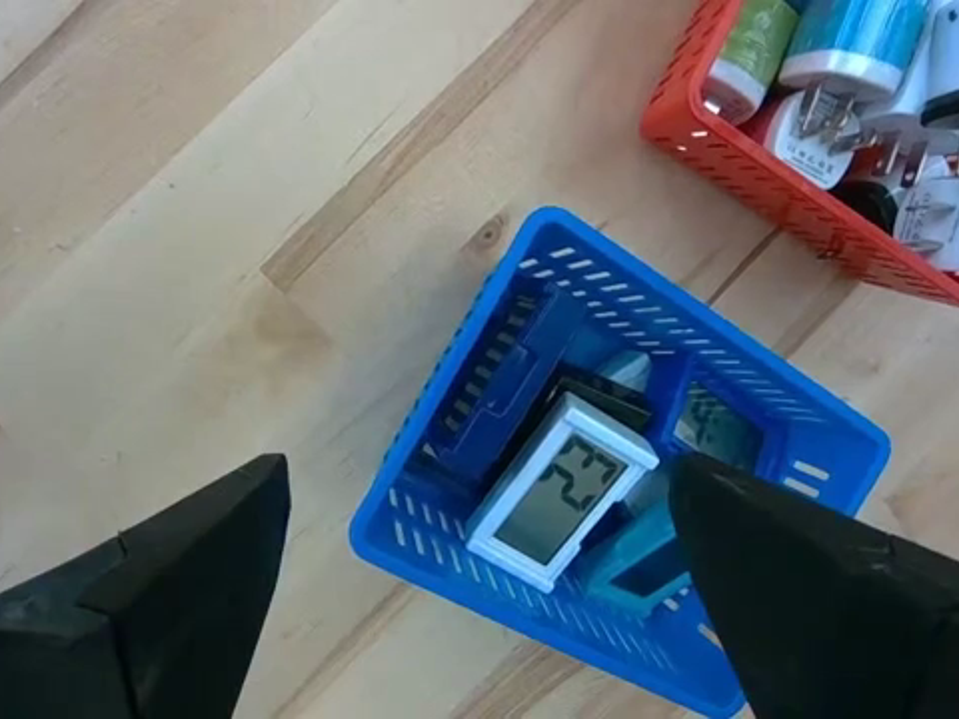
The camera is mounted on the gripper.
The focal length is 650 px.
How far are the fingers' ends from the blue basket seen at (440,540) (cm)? 11.3
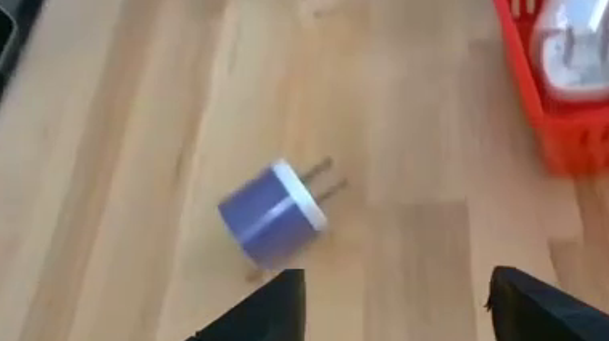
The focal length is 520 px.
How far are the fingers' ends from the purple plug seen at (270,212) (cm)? 11.0
